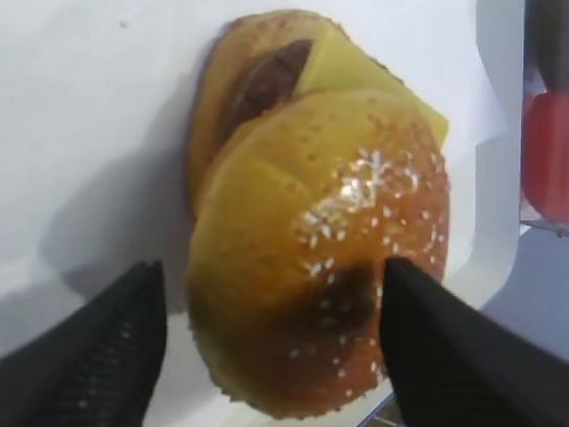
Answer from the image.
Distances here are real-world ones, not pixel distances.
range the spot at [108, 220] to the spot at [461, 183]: 228 millimeters
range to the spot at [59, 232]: 133 millimeters
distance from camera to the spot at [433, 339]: 91 millimeters
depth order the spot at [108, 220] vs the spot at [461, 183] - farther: the spot at [461, 183]
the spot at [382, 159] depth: 123 millimeters
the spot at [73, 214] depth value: 135 millimeters
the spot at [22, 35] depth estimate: 119 millimeters
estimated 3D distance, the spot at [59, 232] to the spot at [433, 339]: 97 millimeters
